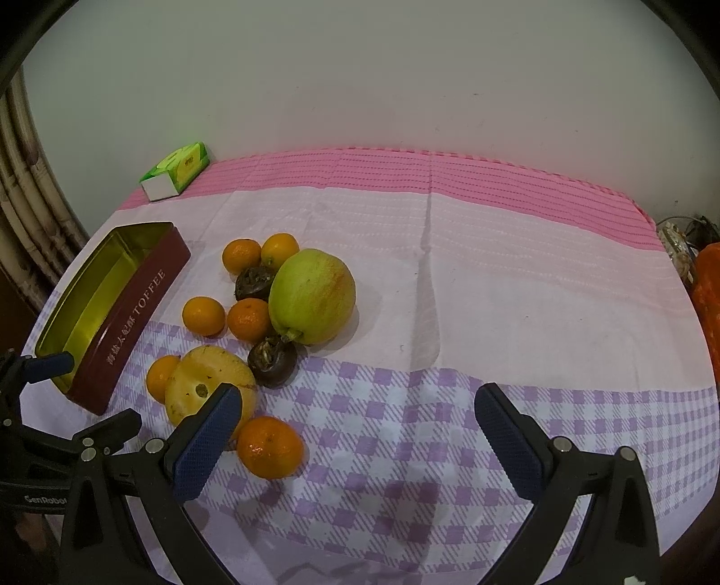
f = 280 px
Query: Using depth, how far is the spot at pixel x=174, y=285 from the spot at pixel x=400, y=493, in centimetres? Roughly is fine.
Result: 31cm
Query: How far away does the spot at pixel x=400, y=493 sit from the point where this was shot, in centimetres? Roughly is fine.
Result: 14cm
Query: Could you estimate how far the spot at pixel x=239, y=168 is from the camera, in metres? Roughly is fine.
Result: 0.44m
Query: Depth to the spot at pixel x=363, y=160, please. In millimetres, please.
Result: 405mm
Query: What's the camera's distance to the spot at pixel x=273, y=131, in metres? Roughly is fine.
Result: 0.43m
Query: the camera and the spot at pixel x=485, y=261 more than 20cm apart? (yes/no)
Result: yes
